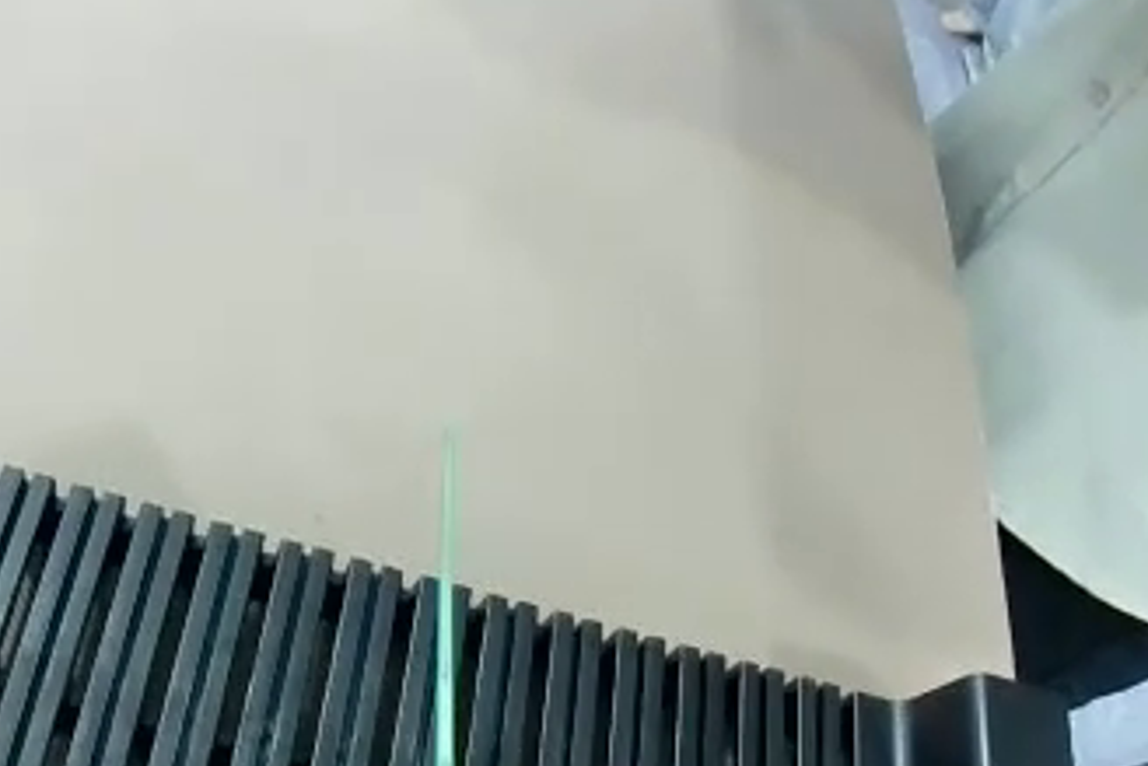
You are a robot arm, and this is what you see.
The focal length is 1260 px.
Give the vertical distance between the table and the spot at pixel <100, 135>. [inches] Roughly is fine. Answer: 0 inches.
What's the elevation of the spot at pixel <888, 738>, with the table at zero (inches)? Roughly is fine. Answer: 1 inch.
